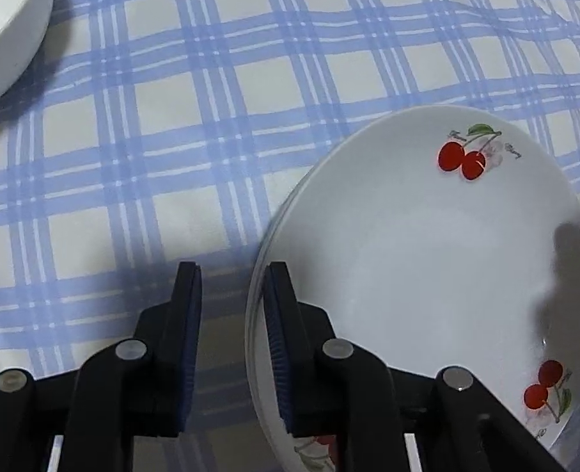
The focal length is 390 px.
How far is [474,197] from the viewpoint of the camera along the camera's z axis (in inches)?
7.20

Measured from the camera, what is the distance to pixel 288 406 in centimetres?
7.6

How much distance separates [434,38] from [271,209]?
5.85 inches

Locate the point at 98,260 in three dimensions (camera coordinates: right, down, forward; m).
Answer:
(-0.082, 0.013, 0.157)

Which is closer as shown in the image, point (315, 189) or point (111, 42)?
point (315, 189)

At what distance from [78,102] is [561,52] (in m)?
0.342

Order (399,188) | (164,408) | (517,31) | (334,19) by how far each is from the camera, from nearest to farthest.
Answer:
(164,408) < (399,188) < (334,19) < (517,31)

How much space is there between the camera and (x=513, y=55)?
0.219 meters

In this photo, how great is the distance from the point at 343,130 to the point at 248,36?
7.1cm

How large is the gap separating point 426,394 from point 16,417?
0.272ft

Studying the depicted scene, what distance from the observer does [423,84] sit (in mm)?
204

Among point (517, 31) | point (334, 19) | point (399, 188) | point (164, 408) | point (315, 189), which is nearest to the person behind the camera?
point (164, 408)

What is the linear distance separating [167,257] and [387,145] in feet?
0.343

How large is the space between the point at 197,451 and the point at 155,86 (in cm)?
17.3

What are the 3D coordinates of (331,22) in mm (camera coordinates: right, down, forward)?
(27, -118, 198)

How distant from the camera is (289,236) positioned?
5.62 inches

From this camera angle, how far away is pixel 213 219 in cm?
17.0

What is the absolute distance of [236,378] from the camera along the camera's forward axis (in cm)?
16.4

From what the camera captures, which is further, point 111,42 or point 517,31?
point 517,31

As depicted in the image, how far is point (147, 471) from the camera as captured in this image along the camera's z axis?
149 mm

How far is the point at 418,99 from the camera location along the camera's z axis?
0.665 feet

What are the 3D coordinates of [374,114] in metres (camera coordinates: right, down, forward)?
(0.045, -0.061, 0.195)
